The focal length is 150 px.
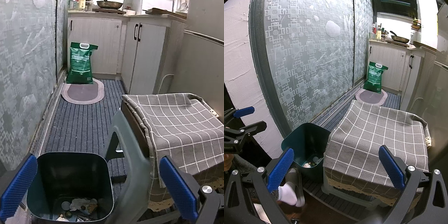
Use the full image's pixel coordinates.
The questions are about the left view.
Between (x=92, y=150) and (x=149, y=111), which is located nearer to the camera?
(x=149, y=111)

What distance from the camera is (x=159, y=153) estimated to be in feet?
0.864

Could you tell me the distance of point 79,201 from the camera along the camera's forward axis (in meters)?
0.542

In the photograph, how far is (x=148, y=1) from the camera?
123.5 centimetres

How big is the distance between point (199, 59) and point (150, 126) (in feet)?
1.352

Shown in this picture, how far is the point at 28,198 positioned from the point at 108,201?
0.216m

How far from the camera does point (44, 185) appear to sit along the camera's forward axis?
45.6 cm

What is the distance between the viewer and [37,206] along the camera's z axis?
13.92 inches

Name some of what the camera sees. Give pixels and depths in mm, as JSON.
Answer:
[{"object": "grey-green plastic stool", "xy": [128, 187], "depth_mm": 321}, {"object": "grey checked cloth", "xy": [180, 127], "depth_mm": 358}, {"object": "oval mat", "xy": [83, 94], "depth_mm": 1339}, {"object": "frosted sliding door", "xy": [8, 46], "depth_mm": 364}, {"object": "refrigerator", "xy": [220, 46], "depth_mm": 381}, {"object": "striped floor mat", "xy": [83, 122], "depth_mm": 1032}]

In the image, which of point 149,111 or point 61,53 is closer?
point 149,111

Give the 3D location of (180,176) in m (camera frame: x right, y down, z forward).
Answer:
(0.044, 0.040, 0.084)

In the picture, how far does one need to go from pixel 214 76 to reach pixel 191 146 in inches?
12.00

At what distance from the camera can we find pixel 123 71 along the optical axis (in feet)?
5.089

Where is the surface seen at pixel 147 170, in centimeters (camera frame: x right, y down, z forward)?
(6.8, 10.9, 27.3)

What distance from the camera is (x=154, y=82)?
0.803 meters

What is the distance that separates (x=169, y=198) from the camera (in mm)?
281

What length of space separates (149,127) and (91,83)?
131.7cm

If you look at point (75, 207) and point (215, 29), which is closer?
point (215, 29)
